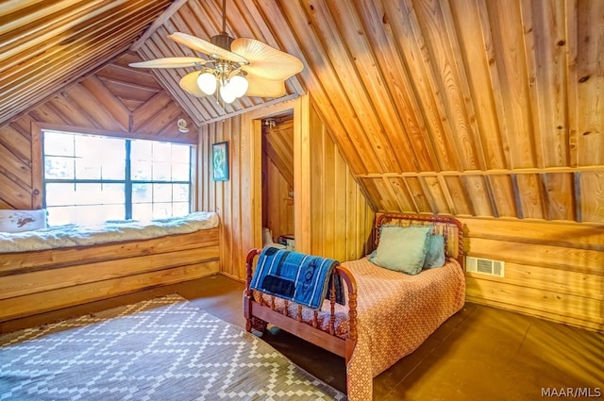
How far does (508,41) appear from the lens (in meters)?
1.89

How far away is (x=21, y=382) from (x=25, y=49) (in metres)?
2.02

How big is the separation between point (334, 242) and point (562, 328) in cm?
222

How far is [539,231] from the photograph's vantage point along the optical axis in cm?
296

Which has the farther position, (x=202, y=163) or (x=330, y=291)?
(x=202, y=163)

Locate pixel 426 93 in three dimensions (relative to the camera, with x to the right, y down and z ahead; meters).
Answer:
(0.99, -0.85, 2.43)

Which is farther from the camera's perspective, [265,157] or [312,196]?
[265,157]

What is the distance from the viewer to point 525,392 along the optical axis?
1917 mm

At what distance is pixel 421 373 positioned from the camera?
212cm

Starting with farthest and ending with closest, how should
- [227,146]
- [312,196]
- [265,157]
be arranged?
[265,157]
[227,146]
[312,196]

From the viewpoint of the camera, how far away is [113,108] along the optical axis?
430 cm

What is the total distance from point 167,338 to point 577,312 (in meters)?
3.68

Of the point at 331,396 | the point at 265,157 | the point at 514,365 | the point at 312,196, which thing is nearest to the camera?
the point at 331,396

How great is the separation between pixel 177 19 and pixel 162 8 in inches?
10.7

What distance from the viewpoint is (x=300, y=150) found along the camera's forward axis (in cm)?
324

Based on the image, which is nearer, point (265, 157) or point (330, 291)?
point (330, 291)

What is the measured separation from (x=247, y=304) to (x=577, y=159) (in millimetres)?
2845

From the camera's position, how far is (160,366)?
85.1 inches

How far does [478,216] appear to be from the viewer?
3309 millimetres

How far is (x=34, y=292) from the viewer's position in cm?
305

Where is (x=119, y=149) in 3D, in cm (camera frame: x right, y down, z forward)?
(-271, -76, 452)

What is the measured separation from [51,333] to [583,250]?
4770 millimetres

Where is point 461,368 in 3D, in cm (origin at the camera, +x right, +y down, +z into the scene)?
(114, 120, 217)
